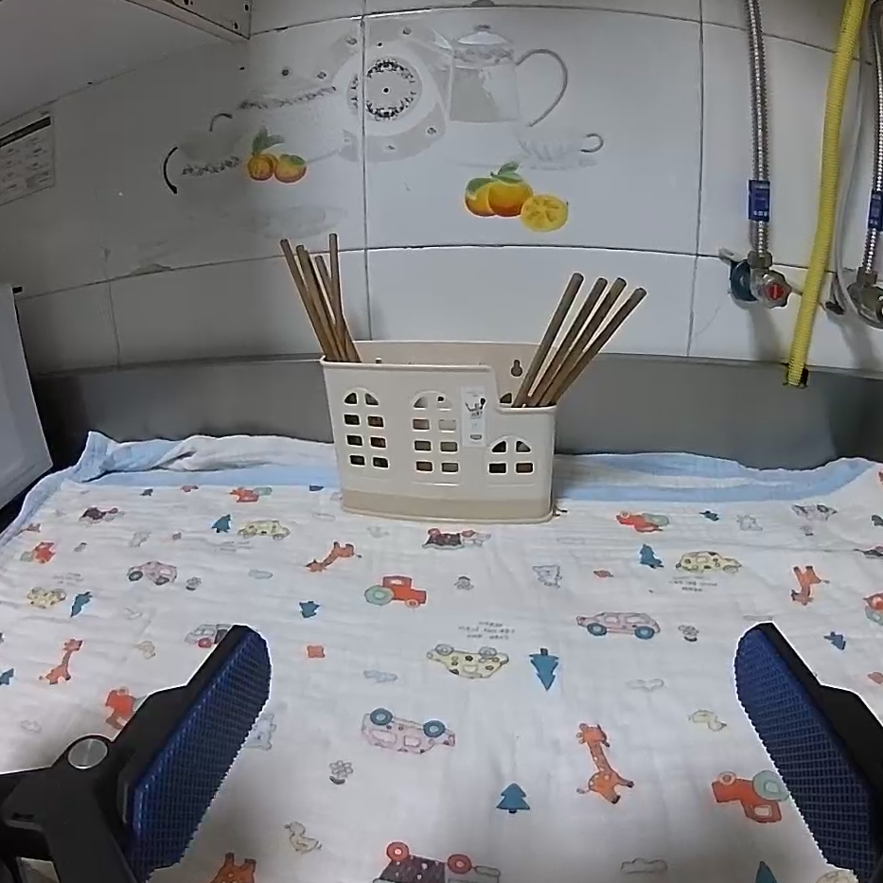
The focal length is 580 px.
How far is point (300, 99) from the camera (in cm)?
46.9
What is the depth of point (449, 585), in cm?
42.8
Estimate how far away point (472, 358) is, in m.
0.500
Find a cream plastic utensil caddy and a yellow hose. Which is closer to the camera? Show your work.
Cream plastic utensil caddy: pixel (429, 432), depth ≈ 47.0 cm
Yellow hose: pixel (838, 82), depth ≈ 37.4 cm
Depths: 37.4 < 47.0
Answer: yellow hose
